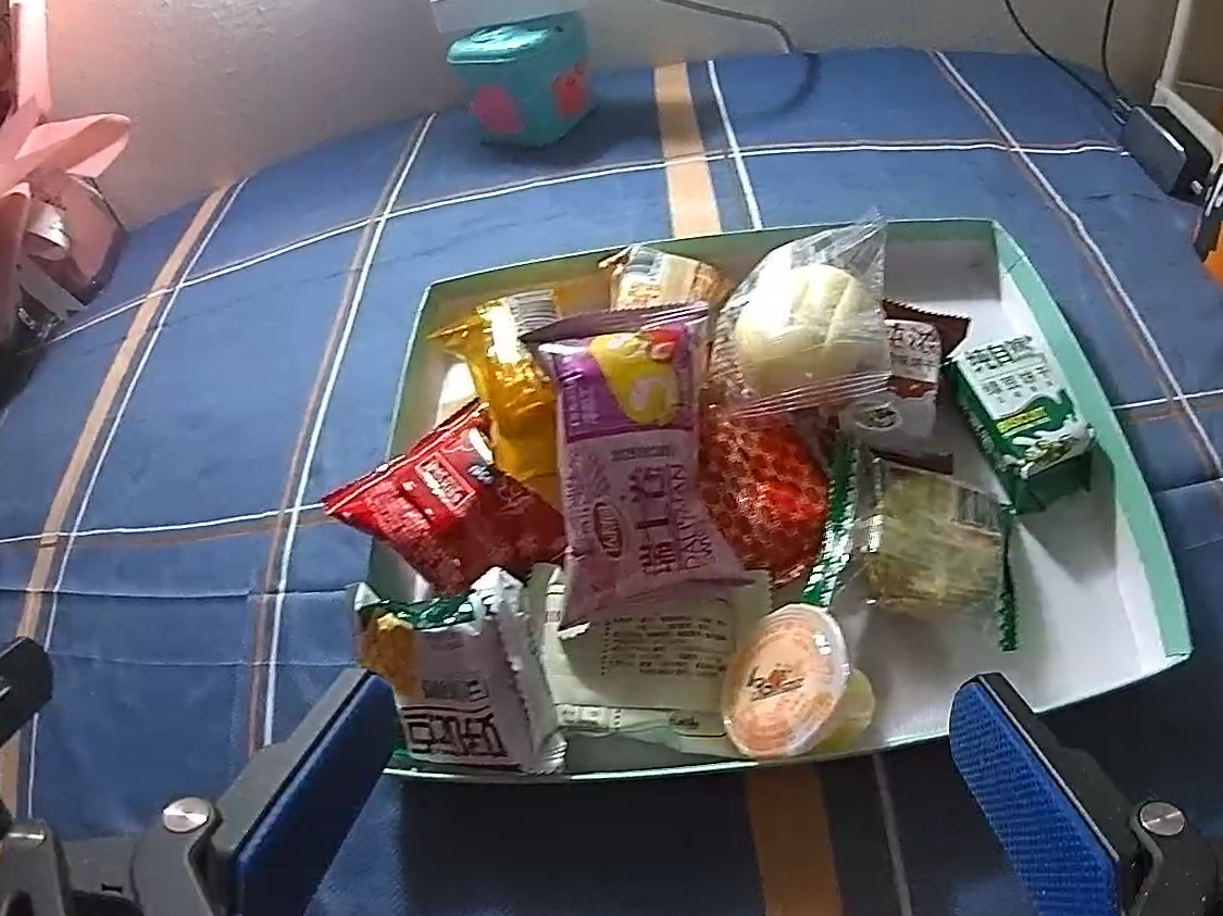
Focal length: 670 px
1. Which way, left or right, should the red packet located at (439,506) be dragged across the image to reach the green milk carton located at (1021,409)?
right
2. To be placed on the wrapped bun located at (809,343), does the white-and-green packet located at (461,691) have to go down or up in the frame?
up
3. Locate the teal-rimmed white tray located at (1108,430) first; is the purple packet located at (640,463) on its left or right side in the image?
left
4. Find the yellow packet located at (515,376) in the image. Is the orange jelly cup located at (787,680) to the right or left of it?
right
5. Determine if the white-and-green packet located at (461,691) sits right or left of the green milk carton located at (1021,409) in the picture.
left
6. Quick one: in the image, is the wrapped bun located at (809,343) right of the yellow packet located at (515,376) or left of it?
right
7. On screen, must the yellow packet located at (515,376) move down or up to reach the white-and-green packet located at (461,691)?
down
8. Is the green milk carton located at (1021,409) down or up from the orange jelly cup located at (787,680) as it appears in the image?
up
